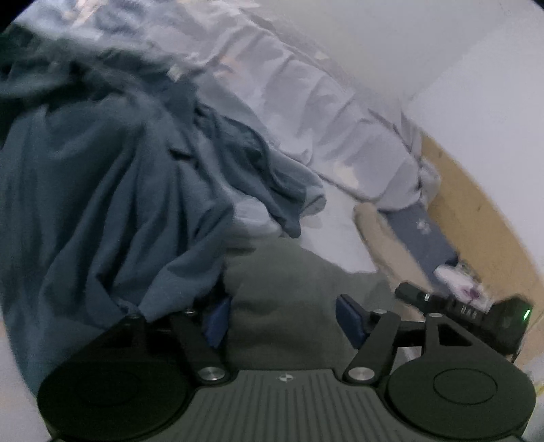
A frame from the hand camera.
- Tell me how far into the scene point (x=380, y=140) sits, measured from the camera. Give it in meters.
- Roughly 0.802 meters.
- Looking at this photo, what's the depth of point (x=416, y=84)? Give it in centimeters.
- Roughly 119.7 centimeters.
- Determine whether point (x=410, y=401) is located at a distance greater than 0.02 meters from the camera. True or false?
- True.
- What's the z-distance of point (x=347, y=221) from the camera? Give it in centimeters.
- Roughly 49.4 centimeters.
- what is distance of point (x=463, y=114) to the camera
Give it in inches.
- Roughly 39.7 inches.
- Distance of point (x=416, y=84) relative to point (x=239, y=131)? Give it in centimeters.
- Roughly 151.0 centimeters.
